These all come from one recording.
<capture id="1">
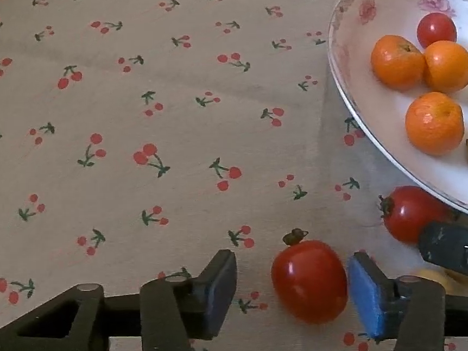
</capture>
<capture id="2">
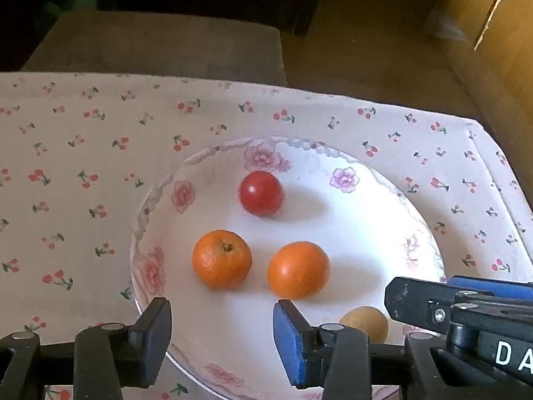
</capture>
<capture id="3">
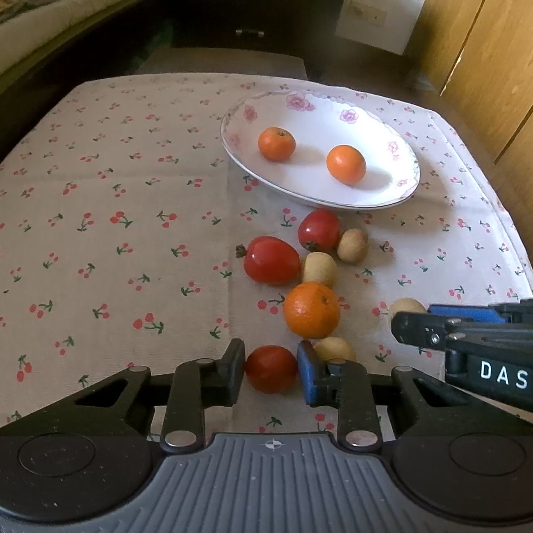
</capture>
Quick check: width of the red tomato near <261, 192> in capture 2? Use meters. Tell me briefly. I'd put it at 0.029 m.
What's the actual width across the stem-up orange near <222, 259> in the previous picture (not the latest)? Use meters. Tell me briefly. Probably around 0.034 m.
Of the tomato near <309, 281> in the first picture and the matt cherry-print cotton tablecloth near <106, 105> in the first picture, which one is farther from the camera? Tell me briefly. The matt cherry-print cotton tablecloth is deeper.
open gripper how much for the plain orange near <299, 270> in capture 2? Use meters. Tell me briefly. Looks like 0.034 m.
